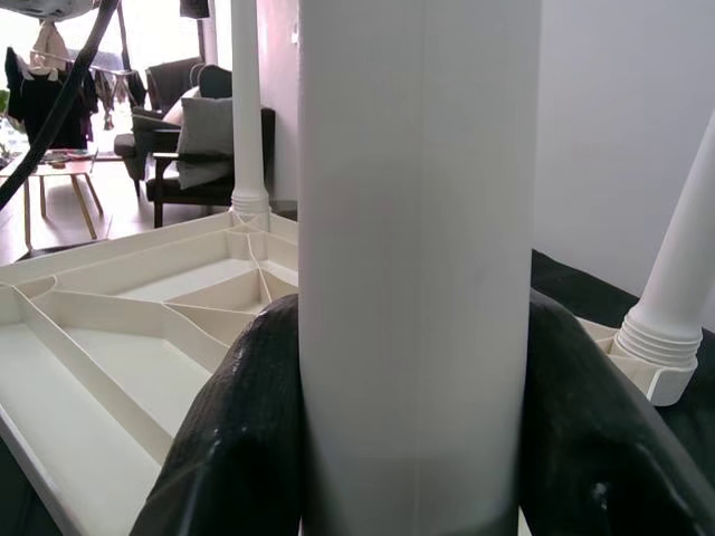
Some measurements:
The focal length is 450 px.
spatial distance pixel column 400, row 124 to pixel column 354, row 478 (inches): 1.8
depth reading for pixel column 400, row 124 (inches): 2.2
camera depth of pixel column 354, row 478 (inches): 2.4
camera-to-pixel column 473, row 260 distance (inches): 2.3
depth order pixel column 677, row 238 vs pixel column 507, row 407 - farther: pixel column 677, row 238
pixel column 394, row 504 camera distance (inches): 2.4
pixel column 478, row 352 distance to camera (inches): 2.3
